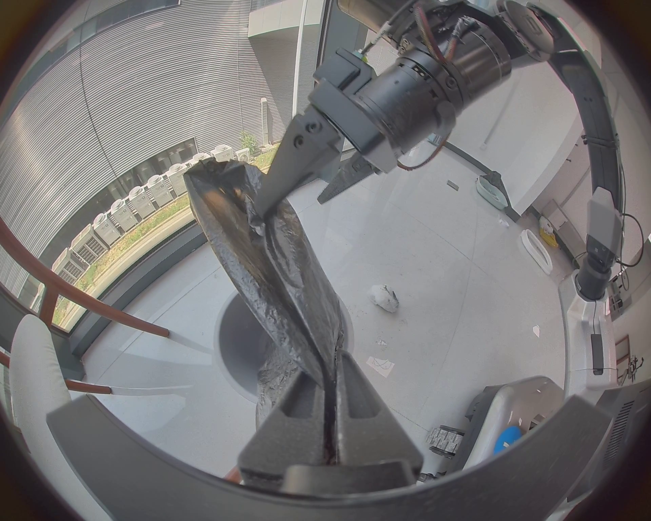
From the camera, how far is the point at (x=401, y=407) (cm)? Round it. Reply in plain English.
Seen from the camera, the point at (x=401, y=407) lies at a depth of 40 centimeters.
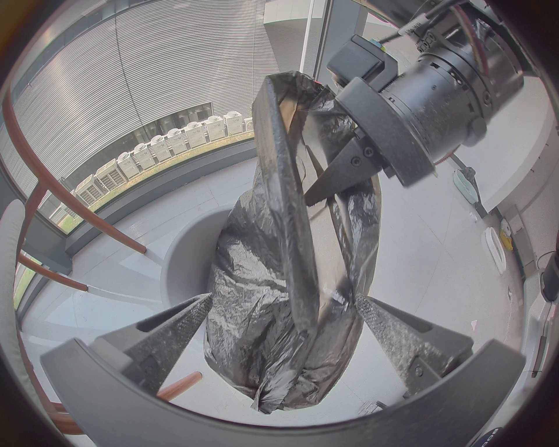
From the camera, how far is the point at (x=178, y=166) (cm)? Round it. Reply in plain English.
Seen from the camera, the point at (x=178, y=166) lies at a depth of 55 centimeters.
